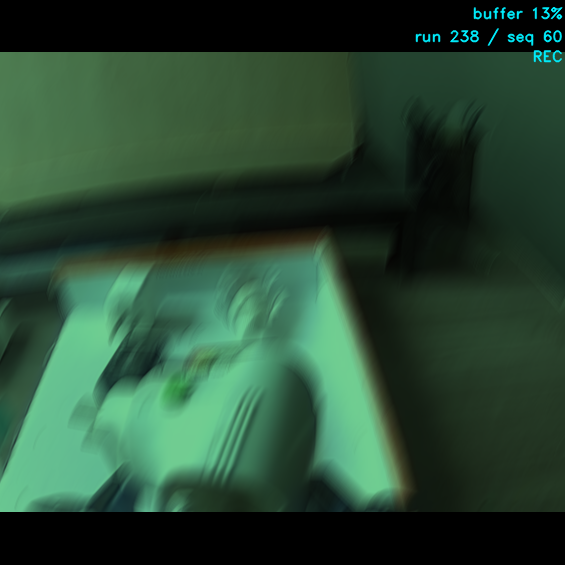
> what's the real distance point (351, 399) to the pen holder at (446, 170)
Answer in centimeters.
34.4 cm
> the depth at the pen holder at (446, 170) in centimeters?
53.8 cm
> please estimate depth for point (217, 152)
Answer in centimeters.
43.5 cm
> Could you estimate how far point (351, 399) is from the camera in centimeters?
30.2 cm
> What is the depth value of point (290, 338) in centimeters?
36.9 cm
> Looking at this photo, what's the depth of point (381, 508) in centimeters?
9.2 cm
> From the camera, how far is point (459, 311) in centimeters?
39.6 cm
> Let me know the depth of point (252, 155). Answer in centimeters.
43.7 cm
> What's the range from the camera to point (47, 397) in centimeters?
32.2 cm
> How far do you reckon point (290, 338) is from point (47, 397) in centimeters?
18.6 cm
